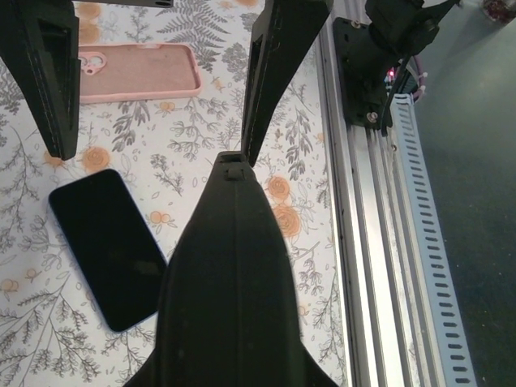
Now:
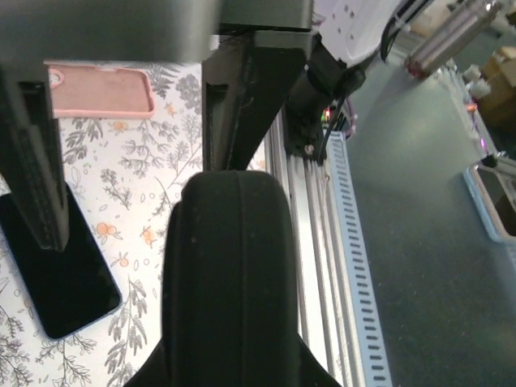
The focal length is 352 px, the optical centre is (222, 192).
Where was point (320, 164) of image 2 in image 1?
[384, 132]
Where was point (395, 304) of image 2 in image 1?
[476, 287]
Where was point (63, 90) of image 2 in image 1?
[107, 73]
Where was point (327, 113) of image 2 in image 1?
[391, 73]
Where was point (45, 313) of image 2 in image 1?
[105, 306]
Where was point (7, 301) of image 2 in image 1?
[70, 294]
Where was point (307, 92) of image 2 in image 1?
[369, 52]
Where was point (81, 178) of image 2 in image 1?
[131, 165]
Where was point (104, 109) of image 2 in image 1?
[149, 89]
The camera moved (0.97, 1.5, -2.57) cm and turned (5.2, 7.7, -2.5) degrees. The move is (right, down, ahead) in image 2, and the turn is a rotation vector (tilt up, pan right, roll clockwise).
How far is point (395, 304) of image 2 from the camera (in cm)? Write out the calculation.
Match in image 1: (476, 287)
Lens distortion: small
Without the rotation = (476, 287) rotated by (-5.2, -7.7, 2.5) degrees = (411, 322)
Disparity in y = 322 − 304 = 18 px
Pixels from centre = 322 − 192 = 130 px
Depth = (focal length × move down − pixels from centre × move ahead) / disparity = (352 × 1.5 − 130 × (-2.57)) / 18 = (528 − (-334.1)) / 18 = 862.1 / 18 = 47.9 cm
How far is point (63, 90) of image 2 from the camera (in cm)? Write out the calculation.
Match in image 1: (107, 73)
Lens distortion: small
Without the rotation = (107, 73) rotated by (-5.2, -7.7, 2.5) degrees = (61, 96)
Disparity in y = 96 − 90 = 6 px, too small to triangulate
Depth by eye ≈ 42.1 cm
